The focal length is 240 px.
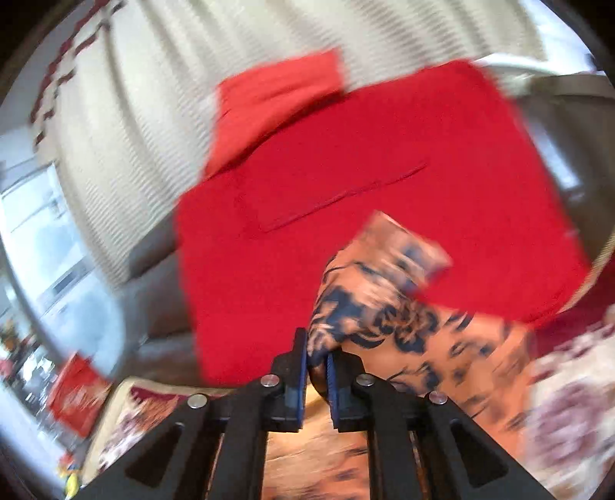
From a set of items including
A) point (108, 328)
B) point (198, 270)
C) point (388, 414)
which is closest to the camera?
point (388, 414)

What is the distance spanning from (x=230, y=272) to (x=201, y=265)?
10.9 cm

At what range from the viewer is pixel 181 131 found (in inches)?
26.78

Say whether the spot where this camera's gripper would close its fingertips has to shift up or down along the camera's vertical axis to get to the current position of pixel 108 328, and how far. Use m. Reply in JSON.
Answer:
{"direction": "down", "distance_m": 0.272}

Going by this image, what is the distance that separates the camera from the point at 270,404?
2.72 inches

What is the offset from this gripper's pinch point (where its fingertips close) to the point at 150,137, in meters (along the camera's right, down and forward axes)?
(-0.616, -0.554, 0.547)

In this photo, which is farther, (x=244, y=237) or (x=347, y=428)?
(x=244, y=237)

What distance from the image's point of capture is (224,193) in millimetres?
585

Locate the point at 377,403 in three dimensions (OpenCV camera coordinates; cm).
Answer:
(2.2, 4.2, 6.3)

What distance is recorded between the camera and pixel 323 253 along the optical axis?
446 millimetres

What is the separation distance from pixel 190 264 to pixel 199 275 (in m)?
0.054

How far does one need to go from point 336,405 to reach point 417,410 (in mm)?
28

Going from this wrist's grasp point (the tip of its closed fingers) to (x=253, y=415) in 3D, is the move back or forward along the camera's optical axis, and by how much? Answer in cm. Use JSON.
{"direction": "back", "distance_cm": 7.0}

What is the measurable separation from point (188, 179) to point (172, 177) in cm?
7.8

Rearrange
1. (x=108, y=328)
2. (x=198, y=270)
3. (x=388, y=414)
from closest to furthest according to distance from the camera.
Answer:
(x=388, y=414) < (x=198, y=270) < (x=108, y=328)

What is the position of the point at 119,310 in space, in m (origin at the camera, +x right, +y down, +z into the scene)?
(-0.995, 0.220, 0.956)

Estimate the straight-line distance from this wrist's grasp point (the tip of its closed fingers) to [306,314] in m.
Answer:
0.328

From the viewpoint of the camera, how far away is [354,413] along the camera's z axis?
66 millimetres

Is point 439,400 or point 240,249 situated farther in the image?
point 240,249

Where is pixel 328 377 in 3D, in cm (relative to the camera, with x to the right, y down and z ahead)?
(0.8, 4.2, 8.5)

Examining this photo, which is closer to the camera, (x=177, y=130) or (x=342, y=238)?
(x=342, y=238)

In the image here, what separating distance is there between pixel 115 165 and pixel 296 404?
1168mm

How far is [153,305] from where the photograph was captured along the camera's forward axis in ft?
2.493

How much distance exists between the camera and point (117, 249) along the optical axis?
3.017 ft

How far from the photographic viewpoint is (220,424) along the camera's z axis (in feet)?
0.204

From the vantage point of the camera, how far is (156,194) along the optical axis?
79.7 cm

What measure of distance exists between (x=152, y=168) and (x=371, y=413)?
1039 millimetres
